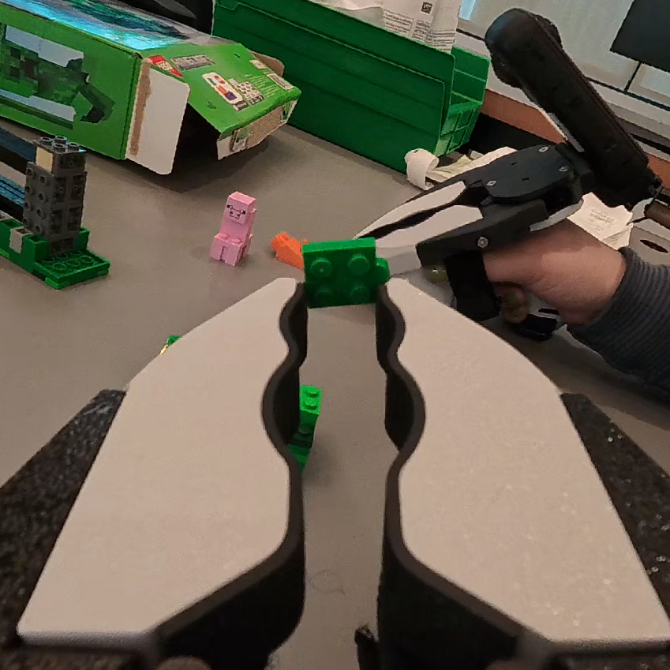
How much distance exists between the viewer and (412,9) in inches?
27.64

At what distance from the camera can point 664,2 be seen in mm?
2454

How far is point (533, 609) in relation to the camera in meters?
0.07

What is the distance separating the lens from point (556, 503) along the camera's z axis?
77 mm

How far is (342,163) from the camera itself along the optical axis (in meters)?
0.64

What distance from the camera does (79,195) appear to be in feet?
0.98

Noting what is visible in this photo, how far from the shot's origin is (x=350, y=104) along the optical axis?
681 millimetres

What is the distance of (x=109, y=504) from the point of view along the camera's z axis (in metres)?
0.08

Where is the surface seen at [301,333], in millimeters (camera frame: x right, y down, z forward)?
(-6, 0, 116)

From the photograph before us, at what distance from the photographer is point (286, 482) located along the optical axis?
0.08 metres

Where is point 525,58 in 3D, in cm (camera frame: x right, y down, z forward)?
(9.6, -14.0, 31.8)
